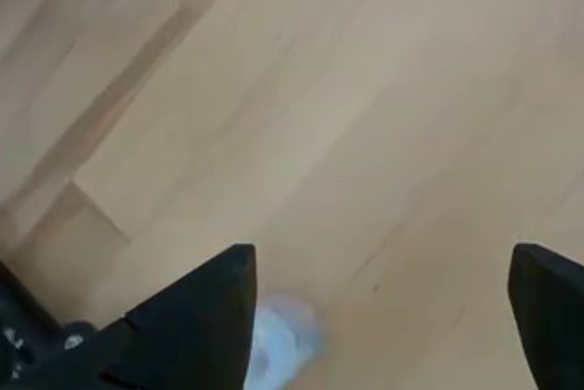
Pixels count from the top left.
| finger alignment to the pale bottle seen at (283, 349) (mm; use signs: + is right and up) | -27, -80 |
